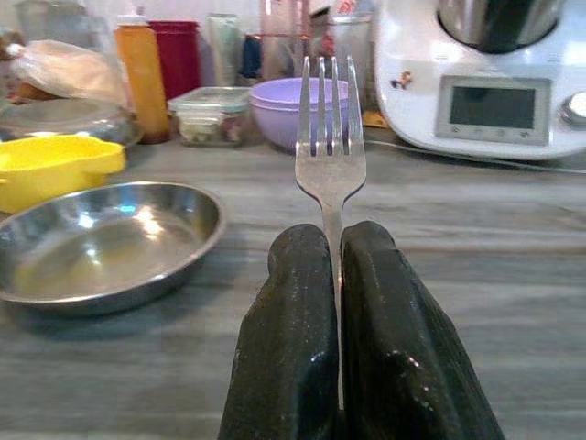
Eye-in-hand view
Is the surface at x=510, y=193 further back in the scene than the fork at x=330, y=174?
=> yes
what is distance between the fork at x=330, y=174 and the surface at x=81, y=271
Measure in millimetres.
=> It comes to 207 millimetres.
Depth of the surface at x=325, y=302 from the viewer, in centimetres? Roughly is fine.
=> It's 7 centimetres away.
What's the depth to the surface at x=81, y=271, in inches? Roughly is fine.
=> I'd estimate 10 inches.
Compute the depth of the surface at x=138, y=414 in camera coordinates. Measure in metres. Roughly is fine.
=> It's roughly 0.16 metres from the lens.
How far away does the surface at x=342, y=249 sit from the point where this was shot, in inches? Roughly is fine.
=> Roughly 4 inches from the viewpoint.
